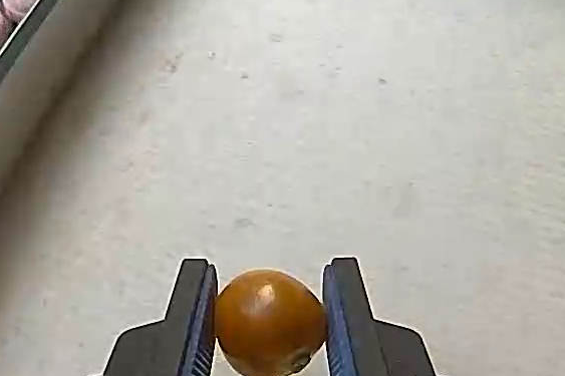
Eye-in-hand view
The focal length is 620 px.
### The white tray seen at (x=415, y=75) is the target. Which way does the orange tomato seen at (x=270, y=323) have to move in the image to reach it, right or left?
right

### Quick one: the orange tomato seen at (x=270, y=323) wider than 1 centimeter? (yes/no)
yes

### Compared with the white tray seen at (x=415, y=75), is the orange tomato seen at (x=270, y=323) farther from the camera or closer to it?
closer

